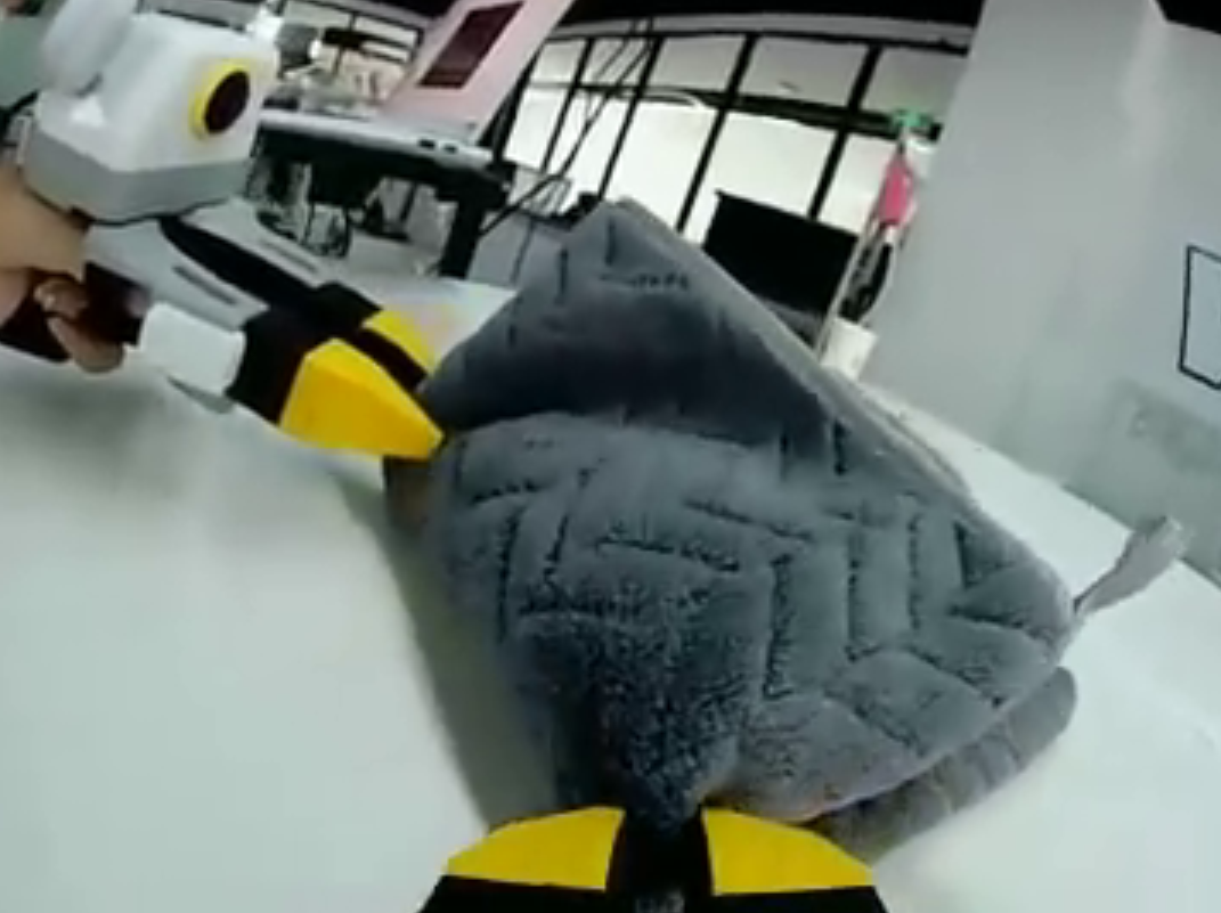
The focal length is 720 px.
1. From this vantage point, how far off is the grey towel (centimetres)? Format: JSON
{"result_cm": 13.1}
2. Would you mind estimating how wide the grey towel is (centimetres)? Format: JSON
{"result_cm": 9.4}
